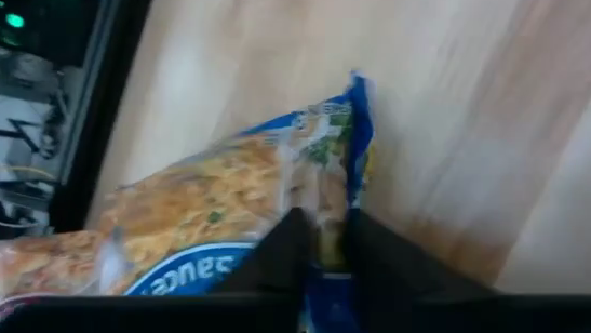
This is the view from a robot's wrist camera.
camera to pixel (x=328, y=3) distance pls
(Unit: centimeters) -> About 13.1 centimeters.
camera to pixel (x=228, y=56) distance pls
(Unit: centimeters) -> About 16.0 centimeters.
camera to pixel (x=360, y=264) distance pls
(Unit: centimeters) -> About 8.5 centimeters.
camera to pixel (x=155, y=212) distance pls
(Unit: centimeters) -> About 12.7 centimeters.
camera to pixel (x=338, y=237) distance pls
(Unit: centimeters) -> About 9.5 centimeters.
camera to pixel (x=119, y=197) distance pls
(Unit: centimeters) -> About 14.2 centimeters.
